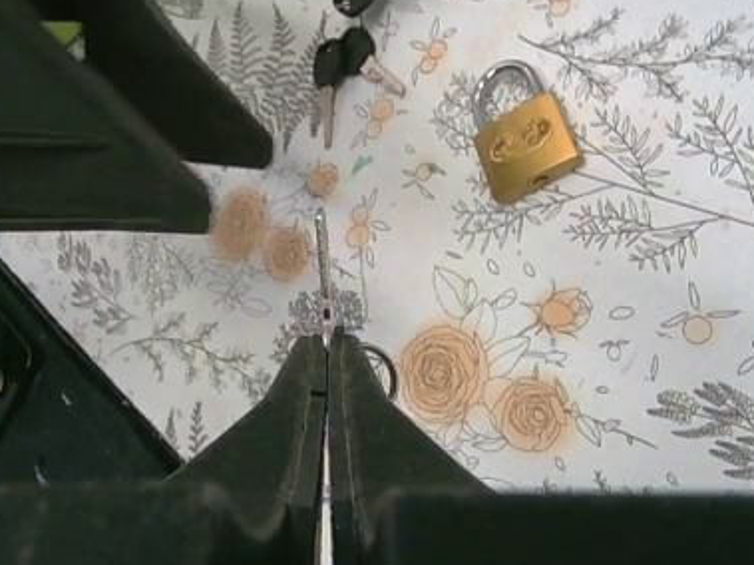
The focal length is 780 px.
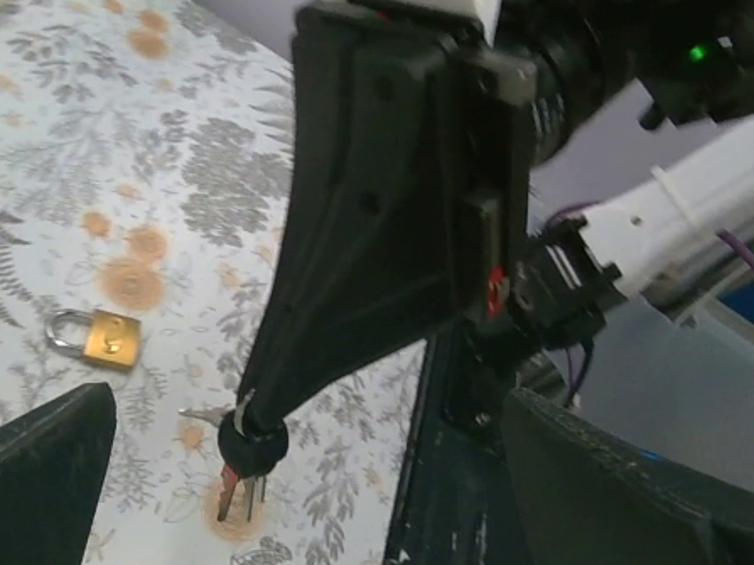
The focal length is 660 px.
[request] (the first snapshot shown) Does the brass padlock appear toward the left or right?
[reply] right
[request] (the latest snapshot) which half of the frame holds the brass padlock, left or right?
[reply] left
